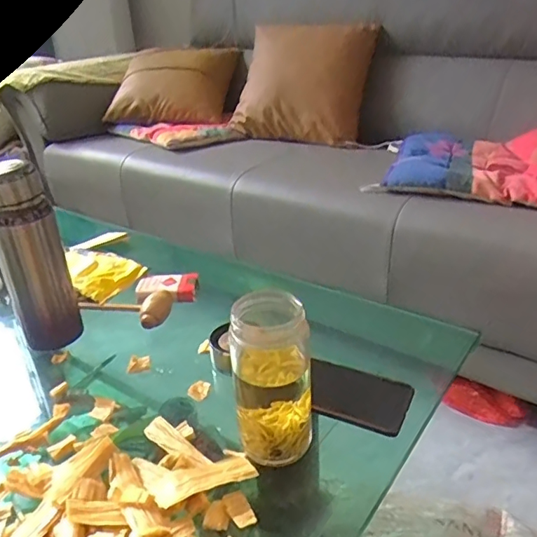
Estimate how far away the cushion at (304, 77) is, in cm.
136.7
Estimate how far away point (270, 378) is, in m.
0.434
